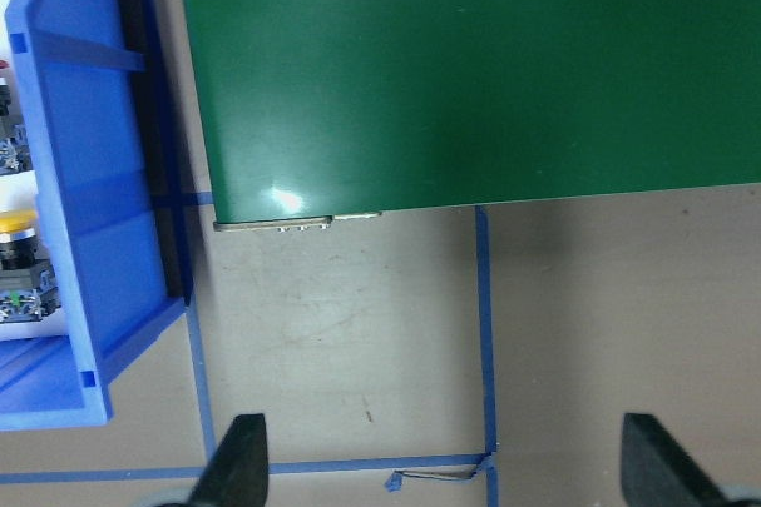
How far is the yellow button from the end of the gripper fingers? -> Approx. 37.9 cm.
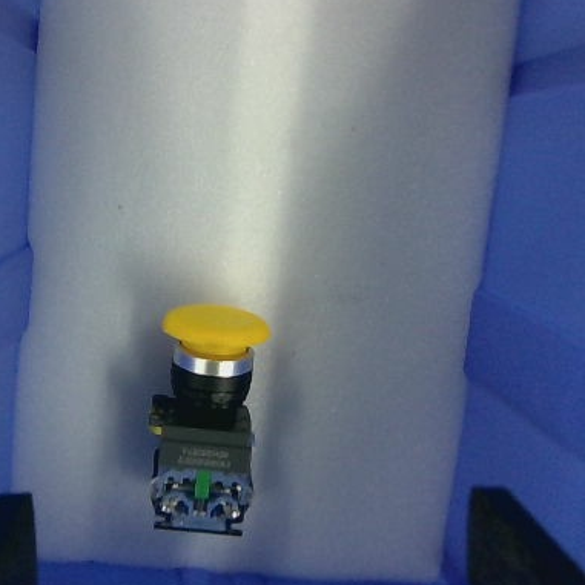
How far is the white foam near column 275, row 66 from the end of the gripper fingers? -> Approx. 16.3 cm.
